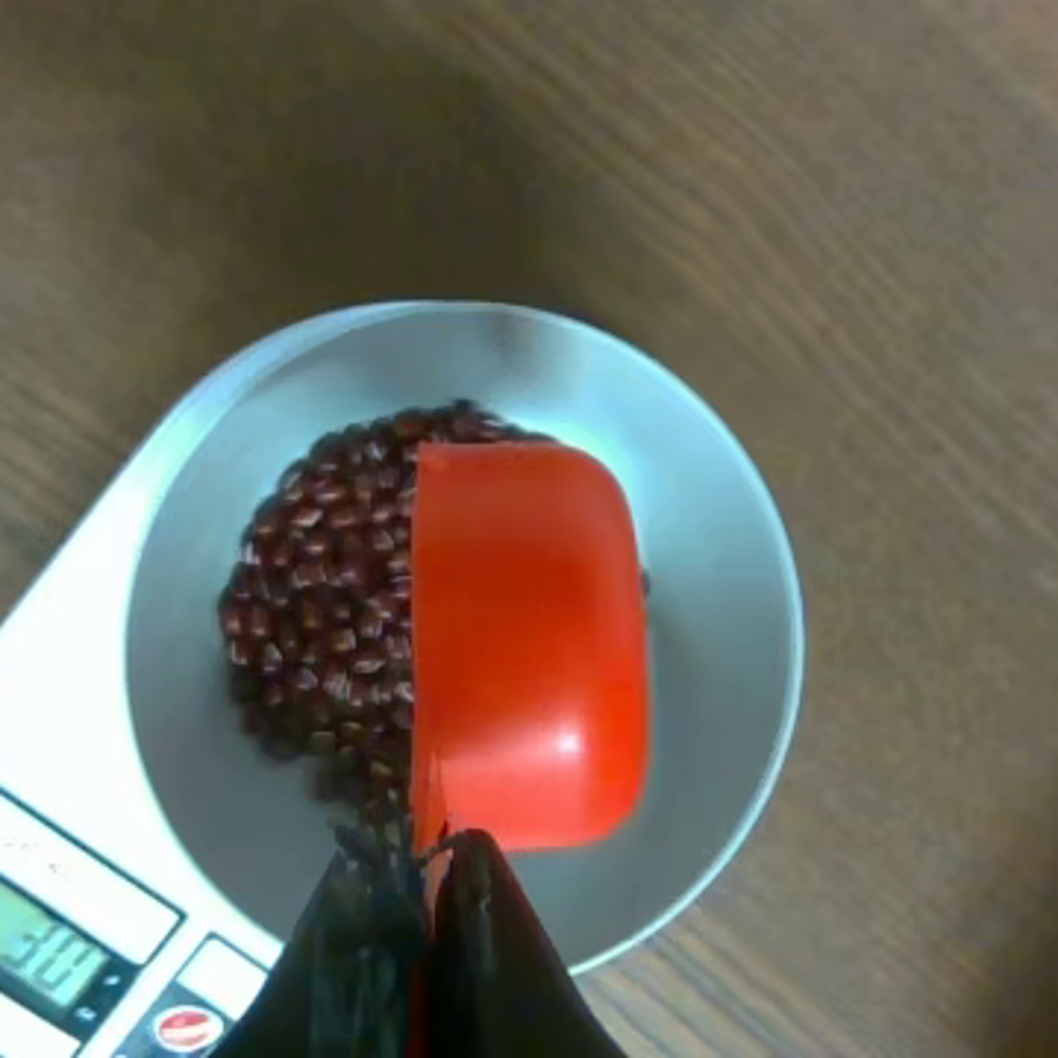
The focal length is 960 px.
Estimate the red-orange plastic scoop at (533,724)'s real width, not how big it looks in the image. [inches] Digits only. 1.1
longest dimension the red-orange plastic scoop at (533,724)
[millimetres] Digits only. 54
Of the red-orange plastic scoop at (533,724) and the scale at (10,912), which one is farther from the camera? scale
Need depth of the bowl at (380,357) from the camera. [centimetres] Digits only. 17.5
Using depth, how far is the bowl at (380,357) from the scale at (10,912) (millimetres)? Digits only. 155
